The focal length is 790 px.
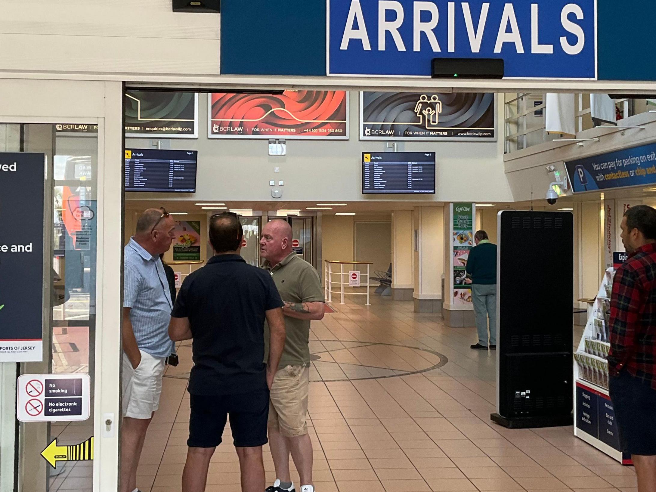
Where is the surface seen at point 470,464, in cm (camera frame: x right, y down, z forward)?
(94, 143, 511)

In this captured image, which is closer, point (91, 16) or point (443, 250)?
point (91, 16)

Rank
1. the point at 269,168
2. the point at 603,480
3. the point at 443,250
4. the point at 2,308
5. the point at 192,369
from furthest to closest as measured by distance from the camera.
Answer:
1. the point at 443,250
2. the point at 269,168
3. the point at 603,480
4. the point at 192,369
5. the point at 2,308

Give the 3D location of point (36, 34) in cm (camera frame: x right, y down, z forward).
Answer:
(-87, -63, 237)

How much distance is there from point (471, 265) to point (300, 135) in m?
3.55

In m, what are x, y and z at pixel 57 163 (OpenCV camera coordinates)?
(-0.83, -0.25, 2.42)

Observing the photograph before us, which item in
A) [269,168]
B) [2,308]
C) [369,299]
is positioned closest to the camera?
[2,308]

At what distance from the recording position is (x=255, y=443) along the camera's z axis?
344cm

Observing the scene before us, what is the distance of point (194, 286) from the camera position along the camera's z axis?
3402 millimetres

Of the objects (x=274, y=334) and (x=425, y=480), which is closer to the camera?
(x=274, y=334)

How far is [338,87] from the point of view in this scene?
246 cm

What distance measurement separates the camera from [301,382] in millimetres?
4037

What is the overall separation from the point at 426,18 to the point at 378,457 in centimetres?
356

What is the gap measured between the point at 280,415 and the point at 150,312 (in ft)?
2.80

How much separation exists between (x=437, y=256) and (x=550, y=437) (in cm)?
1005

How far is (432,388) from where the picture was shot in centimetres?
797

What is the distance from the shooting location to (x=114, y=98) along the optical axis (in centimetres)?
241

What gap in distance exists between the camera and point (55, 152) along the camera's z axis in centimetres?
242

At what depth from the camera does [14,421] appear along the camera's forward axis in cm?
241

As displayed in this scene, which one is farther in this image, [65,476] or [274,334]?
[274,334]

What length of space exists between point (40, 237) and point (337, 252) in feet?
71.4

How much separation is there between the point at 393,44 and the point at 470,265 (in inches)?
335

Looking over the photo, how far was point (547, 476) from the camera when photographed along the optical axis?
4819 mm
